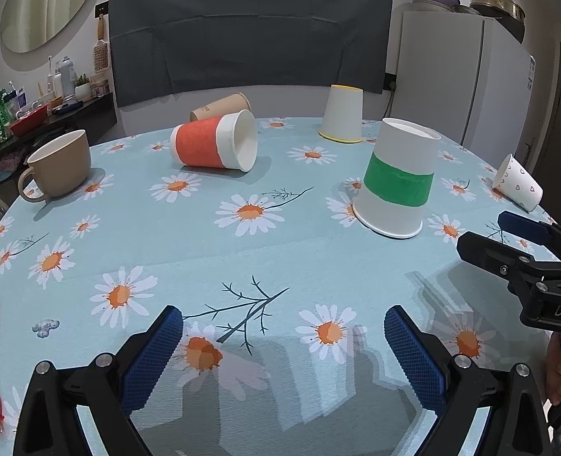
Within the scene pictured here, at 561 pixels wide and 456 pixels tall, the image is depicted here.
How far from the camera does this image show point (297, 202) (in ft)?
0.790

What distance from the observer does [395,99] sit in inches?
39.80

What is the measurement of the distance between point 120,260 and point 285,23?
100.2 cm

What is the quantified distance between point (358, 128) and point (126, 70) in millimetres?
890

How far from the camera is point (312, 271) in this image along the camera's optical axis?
17.5 centimetres

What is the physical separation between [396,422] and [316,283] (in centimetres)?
10.5

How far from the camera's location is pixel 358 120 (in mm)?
378

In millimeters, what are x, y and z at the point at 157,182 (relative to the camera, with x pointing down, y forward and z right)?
(-53, 265, -142)

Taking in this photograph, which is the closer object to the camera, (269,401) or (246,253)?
(269,401)

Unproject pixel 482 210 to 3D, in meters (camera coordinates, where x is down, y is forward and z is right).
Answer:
(-0.028, 0.263, 0.276)

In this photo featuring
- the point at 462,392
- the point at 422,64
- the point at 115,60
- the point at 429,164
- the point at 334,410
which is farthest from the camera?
the point at 422,64

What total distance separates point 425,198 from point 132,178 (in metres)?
0.327

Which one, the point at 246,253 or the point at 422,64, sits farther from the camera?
the point at 422,64

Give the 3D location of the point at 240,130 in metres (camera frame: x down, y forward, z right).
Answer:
(-0.109, 0.264, -0.045)

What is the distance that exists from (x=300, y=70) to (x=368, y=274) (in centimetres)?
97.5

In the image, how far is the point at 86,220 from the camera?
20.9cm

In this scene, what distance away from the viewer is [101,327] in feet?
0.408

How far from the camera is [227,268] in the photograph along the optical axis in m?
0.173

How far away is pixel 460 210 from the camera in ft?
0.839

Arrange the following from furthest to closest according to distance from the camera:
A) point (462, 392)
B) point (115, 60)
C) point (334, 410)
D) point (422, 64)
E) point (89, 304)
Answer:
point (422, 64), point (115, 60), point (89, 304), point (334, 410), point (462, 392)

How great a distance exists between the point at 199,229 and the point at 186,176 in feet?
0.341

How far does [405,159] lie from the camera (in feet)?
0.564

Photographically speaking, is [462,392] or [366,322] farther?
[366,322]
